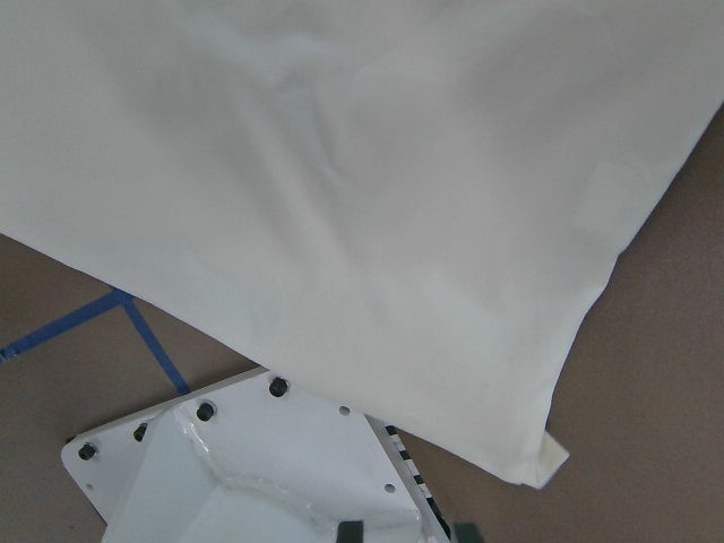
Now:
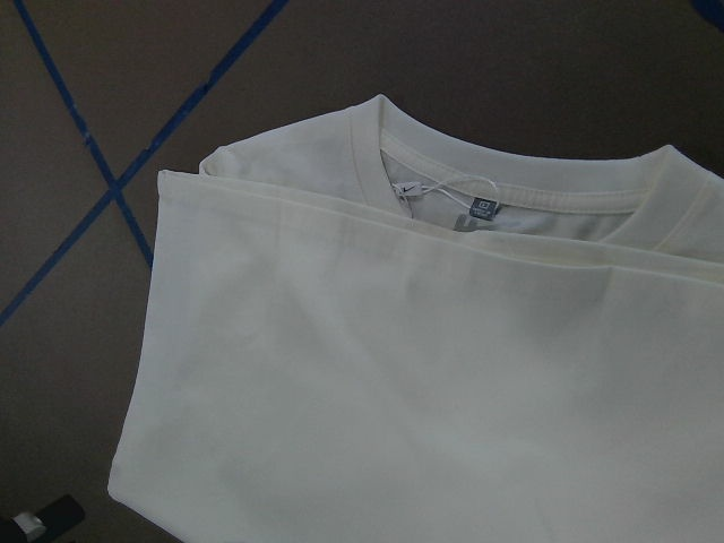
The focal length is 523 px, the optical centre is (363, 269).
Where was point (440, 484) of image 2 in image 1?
[225, 117]
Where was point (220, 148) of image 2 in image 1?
out of view
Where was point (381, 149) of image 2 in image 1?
out of view
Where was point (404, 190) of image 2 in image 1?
out of view
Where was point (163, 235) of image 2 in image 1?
out of view
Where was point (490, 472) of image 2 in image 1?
[279, 98]
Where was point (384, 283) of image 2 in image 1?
out of view
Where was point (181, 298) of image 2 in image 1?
out of view
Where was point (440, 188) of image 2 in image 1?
out of view
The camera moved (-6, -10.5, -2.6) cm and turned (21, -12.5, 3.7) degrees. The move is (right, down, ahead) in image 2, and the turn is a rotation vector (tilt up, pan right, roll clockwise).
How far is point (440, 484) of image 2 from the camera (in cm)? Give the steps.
In image 1: (225, 117)
Lens distortion: small
Corrected for the turn = (225, 117) rotated by (-21, 12.5, -3.7) degrees = (343, 320)
Parallax in y = 320 - 484 = -164 px
Pixels from centre = 320 - 269 = 51 px
Depth = (focal length · move down - pixels from centre · move ahead) / parallax = (523 · (-10.5) - 51 · (-2.6)) / (-164) = (-5491.5 - (-132.6)) / (-164) = -5358.9 / (-164) = 32.7 cm
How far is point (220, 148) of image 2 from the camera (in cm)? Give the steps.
In image 1: out of view, so can't triangulate
Depth ≈ 38.8 cm
